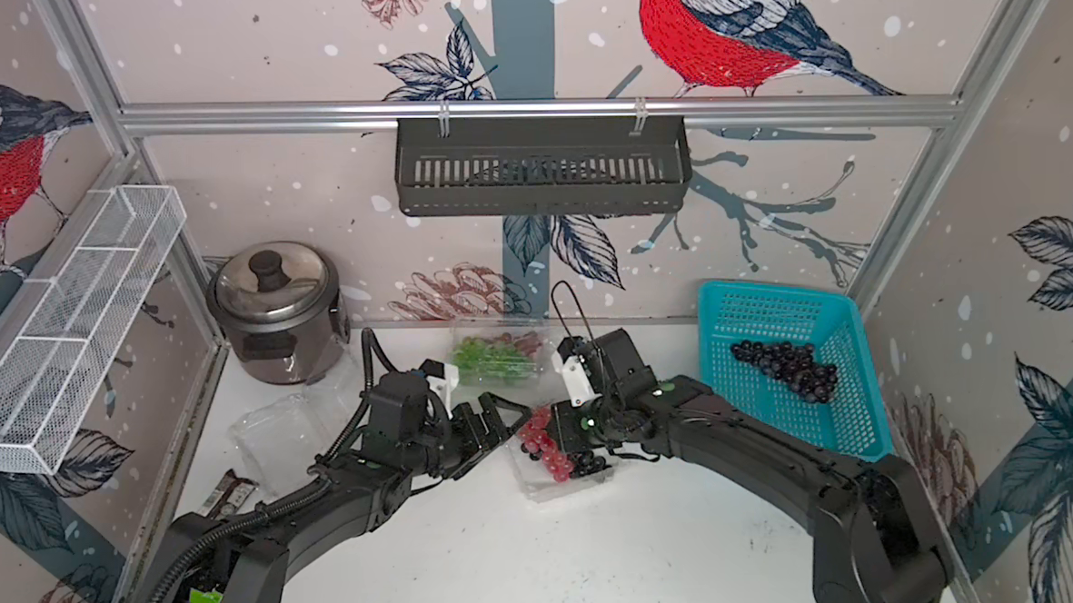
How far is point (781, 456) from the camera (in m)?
0.569
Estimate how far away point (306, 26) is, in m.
0.889
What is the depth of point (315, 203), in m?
1.100
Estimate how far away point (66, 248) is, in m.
0.831
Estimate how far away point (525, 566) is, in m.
0.939
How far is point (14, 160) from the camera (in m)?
0.782
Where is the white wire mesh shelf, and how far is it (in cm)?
(20, 410), 72.1 cm
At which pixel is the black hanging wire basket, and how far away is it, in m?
(475, 170), 1.083 m
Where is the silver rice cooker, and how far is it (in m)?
(281, 310), 1.018 m
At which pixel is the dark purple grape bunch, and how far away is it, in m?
(797, 364), 1.117 m
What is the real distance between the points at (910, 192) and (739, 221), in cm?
25.6
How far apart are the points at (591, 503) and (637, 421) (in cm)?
35.1
